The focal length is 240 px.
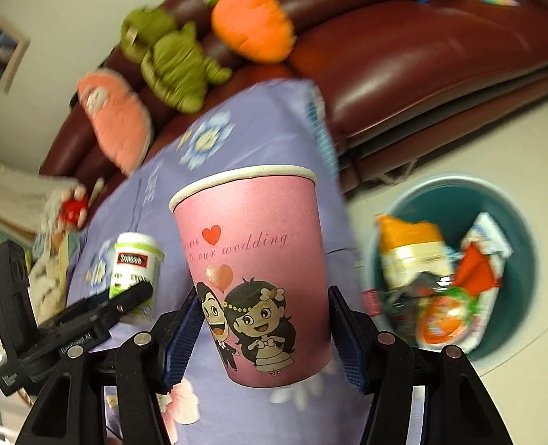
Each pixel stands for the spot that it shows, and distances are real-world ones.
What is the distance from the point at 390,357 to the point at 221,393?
8.68 inches

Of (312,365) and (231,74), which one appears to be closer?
(312,365)

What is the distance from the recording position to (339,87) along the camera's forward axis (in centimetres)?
46.2

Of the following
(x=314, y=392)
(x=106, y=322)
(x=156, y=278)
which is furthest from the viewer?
(x=156, y=278)

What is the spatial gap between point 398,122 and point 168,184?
0.522 meters

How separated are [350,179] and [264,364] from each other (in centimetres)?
62.6

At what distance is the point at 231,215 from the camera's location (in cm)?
8.2

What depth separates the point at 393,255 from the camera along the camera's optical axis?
24.0 cm

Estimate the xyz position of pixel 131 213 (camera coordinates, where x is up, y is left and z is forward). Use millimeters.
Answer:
(25, 340, 515)

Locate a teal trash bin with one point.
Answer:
(515, 221)

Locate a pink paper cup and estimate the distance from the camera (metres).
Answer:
(257, 268), 0.081 metres

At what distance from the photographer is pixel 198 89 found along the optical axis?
709 mm

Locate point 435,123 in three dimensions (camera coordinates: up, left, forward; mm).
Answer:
(261, -422, 495)

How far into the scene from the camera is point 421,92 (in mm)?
406

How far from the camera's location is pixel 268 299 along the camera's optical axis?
8.2cm

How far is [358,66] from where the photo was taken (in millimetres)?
451

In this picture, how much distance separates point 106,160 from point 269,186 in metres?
1.300

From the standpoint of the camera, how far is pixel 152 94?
2.741ft

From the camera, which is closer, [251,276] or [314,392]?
[251,276]

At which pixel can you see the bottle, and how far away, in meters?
(136, 270), 0.192 meters
